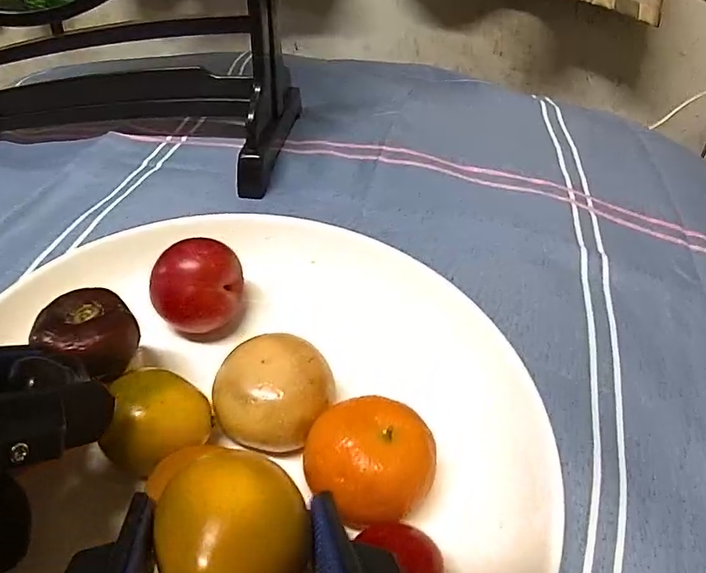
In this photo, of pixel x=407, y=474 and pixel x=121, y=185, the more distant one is pixel x=121, y=185.
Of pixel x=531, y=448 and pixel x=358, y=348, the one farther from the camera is pixel x=358, y=348.
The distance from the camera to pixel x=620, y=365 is 22.0 centimeters.
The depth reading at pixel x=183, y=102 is 35.8 centimeters.
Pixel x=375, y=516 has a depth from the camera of 14.5 centimeters.
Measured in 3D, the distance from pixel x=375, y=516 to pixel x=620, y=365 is 14.8 centimeters.
